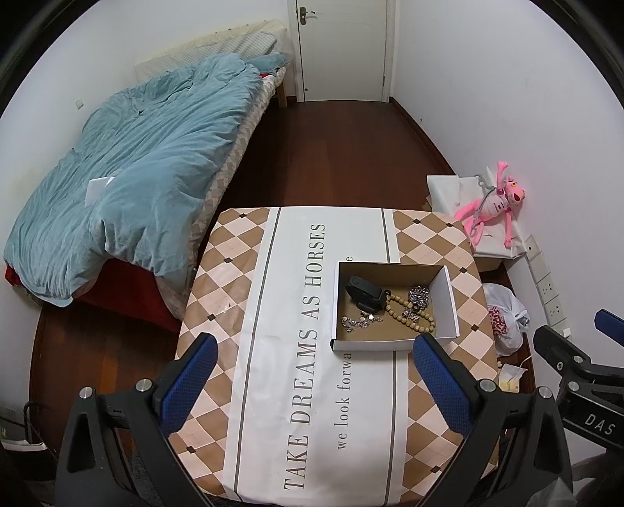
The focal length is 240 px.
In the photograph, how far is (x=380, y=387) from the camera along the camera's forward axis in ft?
1.038

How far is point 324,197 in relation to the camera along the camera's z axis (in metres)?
1.186

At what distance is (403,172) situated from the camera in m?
1.296

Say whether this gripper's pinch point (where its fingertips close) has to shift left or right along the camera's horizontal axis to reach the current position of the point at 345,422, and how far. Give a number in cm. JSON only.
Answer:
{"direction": "right", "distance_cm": 4.6}

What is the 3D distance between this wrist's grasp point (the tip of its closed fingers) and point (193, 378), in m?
0.070

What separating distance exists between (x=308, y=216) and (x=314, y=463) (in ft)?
1.507

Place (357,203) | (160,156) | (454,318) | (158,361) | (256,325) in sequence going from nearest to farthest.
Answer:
(454,318)
(256,325)
(160,156)
(158,361)
(357,203)

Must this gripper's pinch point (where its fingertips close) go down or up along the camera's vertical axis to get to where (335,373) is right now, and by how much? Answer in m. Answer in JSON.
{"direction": "down", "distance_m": 0.128}

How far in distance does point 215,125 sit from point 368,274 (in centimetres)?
63.2

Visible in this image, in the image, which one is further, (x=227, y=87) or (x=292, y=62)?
(x=292, y=62)

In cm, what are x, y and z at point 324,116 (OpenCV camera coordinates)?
(9.5, -127.5, 176.3)

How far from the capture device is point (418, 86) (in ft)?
4.294

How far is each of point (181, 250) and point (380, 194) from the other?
1047 mm

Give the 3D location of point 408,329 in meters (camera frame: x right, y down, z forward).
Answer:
(0.154, 0.105, 0.360)

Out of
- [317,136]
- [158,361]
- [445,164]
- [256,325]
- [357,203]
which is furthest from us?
[317,136]

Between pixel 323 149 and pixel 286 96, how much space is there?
3.538 feet

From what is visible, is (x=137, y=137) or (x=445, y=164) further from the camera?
(x=445, y=164)

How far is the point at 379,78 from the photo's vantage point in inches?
68.38

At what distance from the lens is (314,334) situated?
0.368 meters

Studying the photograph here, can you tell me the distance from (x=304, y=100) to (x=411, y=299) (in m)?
2.356

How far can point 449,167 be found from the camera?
121.0 centimetres

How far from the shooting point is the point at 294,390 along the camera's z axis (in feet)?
1.052

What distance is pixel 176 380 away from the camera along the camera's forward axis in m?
0.071

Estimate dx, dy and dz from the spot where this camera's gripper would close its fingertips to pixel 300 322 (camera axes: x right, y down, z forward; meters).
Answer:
(-0.020, 0.058, 0.249)

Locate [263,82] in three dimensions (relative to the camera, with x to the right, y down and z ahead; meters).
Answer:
(-0.301, -1.090, 1.103)

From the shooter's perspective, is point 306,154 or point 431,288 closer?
point 431,288

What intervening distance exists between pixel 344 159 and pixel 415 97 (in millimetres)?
907
